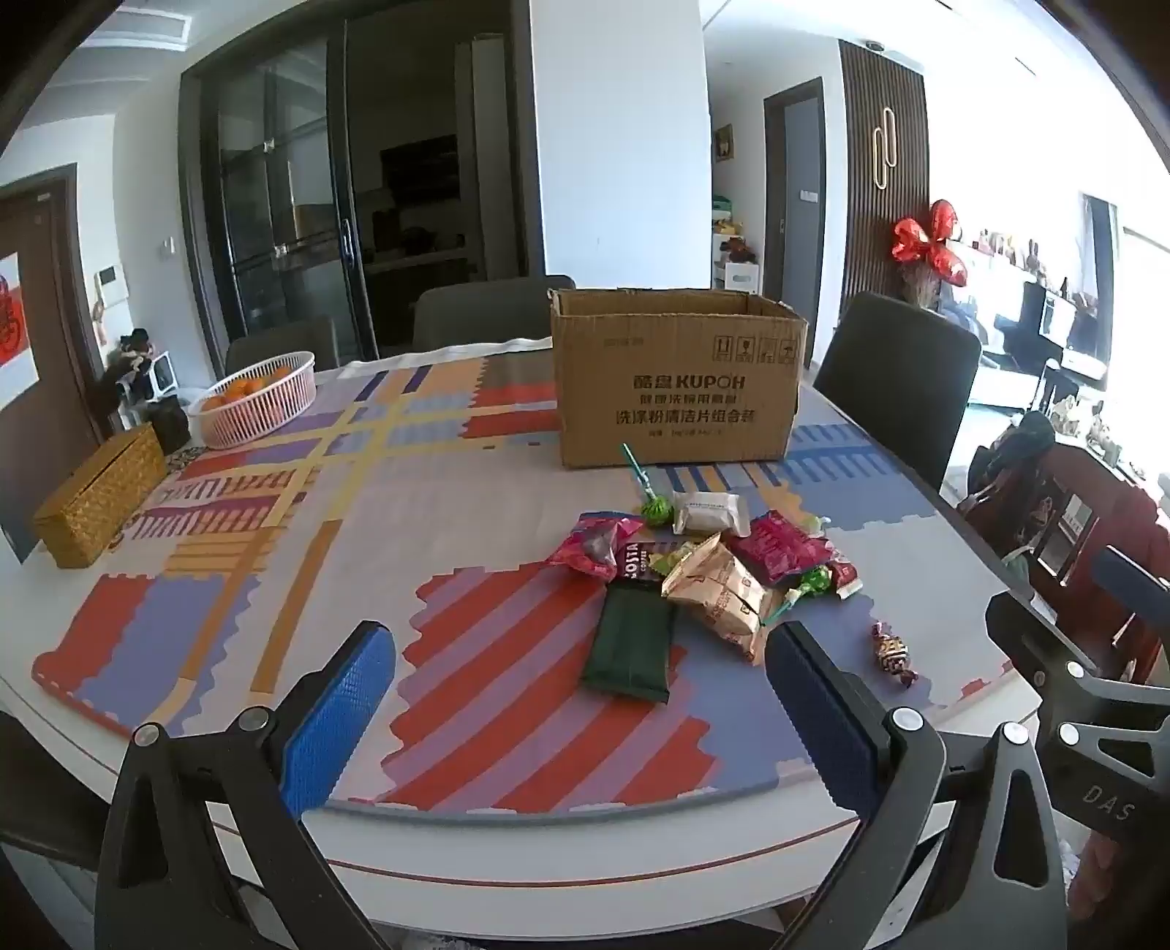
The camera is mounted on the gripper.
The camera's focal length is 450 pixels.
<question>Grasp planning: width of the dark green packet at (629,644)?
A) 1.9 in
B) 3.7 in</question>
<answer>A)</answer>
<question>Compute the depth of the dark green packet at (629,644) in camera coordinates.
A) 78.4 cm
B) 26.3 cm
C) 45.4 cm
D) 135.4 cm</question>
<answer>B)</answer>
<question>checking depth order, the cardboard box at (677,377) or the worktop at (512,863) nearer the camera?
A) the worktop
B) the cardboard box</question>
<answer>A)</answer>
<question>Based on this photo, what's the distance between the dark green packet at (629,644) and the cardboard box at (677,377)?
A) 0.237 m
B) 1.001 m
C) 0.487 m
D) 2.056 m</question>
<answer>A)</answer>
